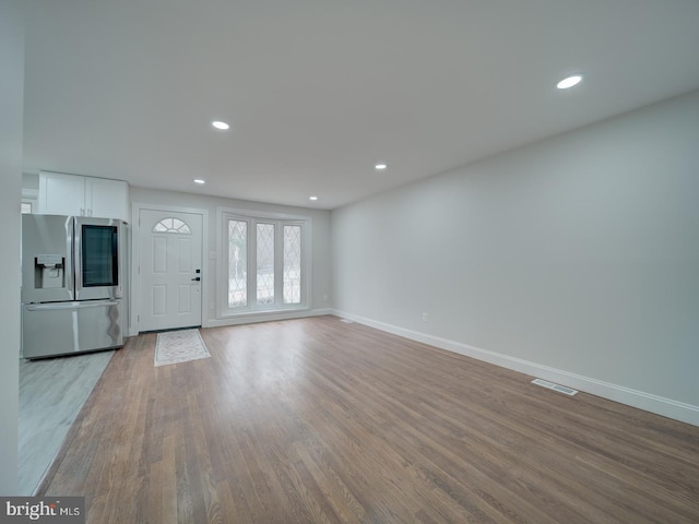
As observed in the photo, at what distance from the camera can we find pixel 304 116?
245cm

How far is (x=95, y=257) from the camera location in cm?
393

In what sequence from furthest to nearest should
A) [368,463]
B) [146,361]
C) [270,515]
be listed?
1. [146,361]
2. [368,463]
3. [270,515]

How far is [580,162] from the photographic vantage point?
8.79 ft

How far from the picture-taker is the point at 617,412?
2.28 meters

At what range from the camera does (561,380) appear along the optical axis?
278 cm

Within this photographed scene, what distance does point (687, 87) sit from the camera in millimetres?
2096

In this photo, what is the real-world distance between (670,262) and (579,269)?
0.58m

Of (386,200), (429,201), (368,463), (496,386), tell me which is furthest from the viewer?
(386,200)

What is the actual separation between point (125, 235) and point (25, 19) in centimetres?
345

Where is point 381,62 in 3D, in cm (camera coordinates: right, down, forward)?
(22, -133, 182)

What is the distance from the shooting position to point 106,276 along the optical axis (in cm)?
399

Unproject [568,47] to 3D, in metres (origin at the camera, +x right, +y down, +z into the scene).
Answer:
(1.36, -1.33, 1.69)

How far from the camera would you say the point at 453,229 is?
12.6 feet

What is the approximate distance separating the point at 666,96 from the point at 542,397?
274cm

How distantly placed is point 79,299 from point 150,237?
1.41m

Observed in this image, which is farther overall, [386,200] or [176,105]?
[386,200]

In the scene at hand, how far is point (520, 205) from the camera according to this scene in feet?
10.3

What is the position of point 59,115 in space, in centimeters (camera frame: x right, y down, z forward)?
(-257, -130, 241)

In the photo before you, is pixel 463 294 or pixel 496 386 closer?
pixel 496 386

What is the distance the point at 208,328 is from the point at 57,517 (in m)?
4.03

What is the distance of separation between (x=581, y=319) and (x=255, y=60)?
11.7 ft

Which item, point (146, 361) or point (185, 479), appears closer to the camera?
point (185, 479)
